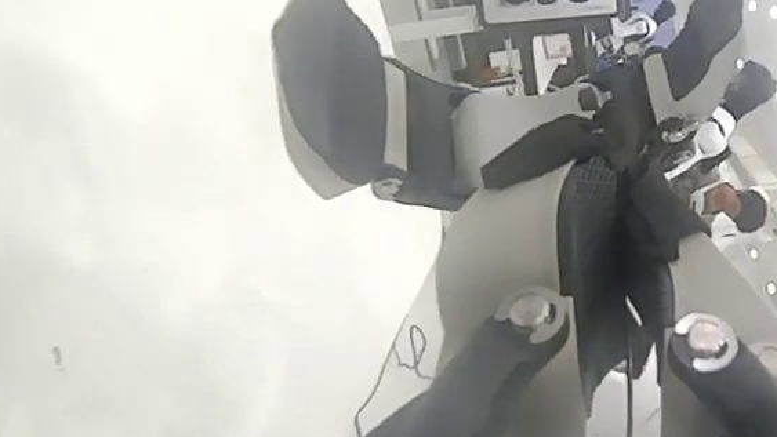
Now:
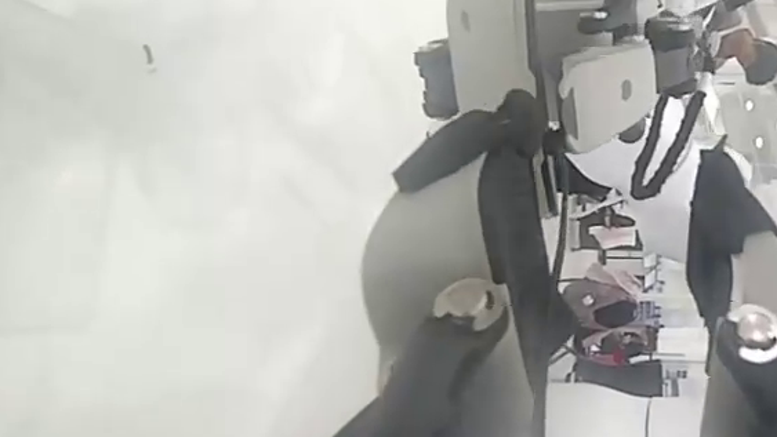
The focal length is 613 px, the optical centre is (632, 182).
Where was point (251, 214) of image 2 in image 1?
out of view
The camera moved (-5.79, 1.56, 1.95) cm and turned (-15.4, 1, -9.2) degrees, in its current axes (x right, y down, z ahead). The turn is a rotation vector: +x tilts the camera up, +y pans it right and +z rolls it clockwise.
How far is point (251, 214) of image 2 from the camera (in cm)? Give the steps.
Same point in image 1: out of view, so can't triangulate
Depth ≈ 33.3 cm
